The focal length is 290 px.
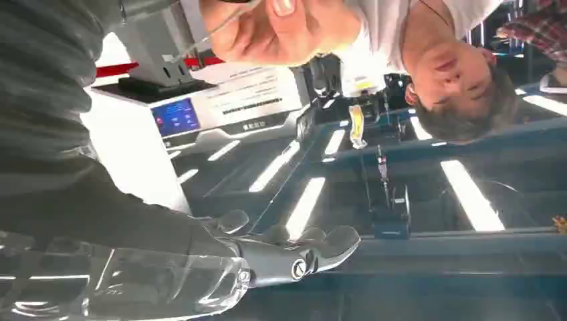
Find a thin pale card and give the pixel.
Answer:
(223, 27)

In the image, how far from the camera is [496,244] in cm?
193.3

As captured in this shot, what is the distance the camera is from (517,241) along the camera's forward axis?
1.879 m

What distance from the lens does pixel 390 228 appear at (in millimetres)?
2070

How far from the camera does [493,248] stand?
195.0 centimetres

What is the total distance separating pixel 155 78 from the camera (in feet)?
4.104

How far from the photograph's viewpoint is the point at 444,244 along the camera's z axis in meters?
2.048

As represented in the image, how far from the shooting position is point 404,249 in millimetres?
2162
